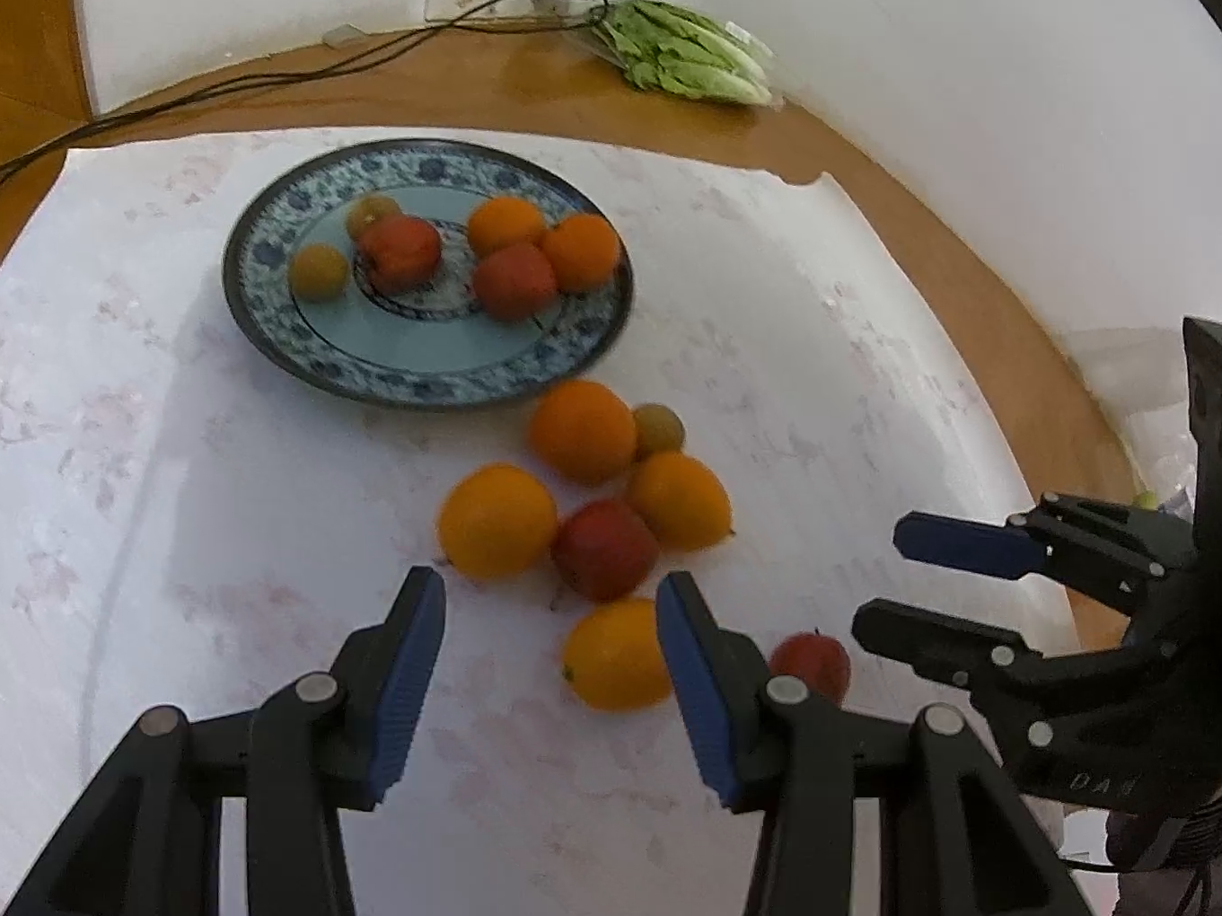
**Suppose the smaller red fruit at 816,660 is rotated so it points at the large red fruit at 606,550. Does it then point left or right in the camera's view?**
Left

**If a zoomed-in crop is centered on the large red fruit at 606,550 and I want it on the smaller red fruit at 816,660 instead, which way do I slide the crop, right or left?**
Right

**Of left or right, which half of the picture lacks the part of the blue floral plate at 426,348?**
Right

